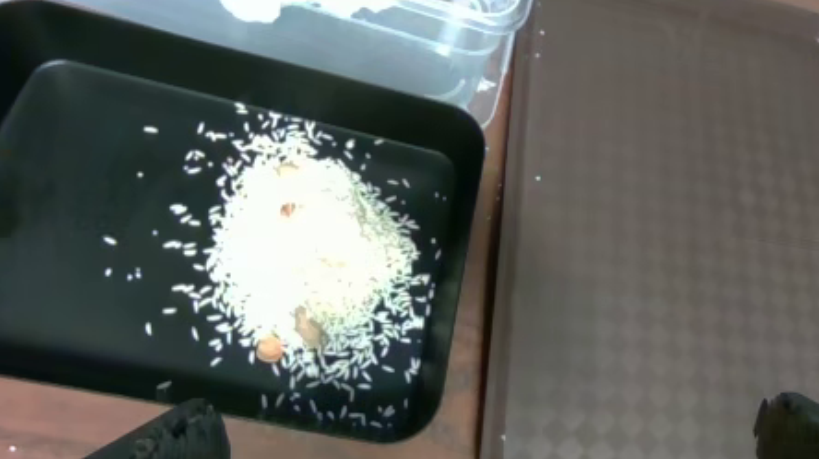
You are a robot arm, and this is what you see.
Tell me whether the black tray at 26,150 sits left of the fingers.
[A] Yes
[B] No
[A]
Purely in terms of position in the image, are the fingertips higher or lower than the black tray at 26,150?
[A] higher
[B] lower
[B]
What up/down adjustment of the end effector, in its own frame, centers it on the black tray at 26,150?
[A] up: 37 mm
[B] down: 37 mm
[B]
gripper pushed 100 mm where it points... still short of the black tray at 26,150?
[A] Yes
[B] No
[A]
